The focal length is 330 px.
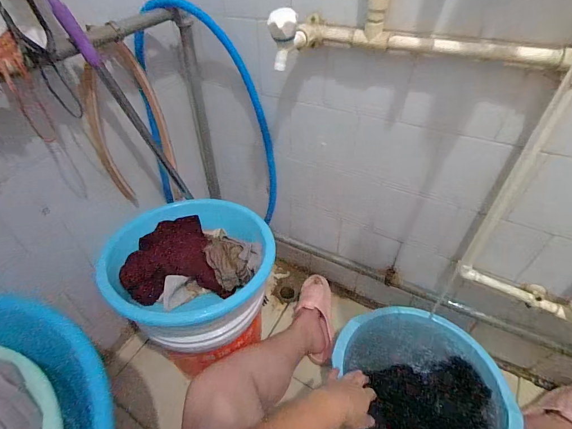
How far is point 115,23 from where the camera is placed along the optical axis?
523 millimetres

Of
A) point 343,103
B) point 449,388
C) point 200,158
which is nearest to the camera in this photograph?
point 343,103

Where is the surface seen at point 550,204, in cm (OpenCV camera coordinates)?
(44.8, -1.8, 60.4)

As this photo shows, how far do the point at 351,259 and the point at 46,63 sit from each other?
0.800 m

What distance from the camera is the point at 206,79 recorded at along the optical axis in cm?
75.1

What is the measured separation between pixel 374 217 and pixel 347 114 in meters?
0.276

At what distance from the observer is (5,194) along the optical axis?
50.0cm

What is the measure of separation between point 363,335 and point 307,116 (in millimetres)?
529

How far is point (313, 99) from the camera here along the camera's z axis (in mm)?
679

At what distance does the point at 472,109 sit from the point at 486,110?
0.060 ft

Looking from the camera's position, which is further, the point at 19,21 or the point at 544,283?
the point at 544,283

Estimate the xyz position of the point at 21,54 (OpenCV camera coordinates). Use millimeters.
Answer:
(-365, -221, 413)

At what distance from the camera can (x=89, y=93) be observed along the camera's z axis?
579 millimetres

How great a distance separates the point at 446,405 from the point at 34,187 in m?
0.936

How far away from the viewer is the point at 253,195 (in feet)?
3.118

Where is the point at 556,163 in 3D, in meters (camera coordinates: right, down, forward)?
(0.419, -0.081, 0.554)

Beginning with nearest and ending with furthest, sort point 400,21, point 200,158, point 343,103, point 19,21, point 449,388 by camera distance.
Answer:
1. point 19,21
2. point 400,21
3. point 343,103
4. point 449,388
5. point 200,158

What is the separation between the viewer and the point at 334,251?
93.8cm

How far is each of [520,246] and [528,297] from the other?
112 mm

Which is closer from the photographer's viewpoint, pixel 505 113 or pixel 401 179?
pixel 505 113

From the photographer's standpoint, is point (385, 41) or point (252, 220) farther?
point (252, 220)

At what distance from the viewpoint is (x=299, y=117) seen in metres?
0.721

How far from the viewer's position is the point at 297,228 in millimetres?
946
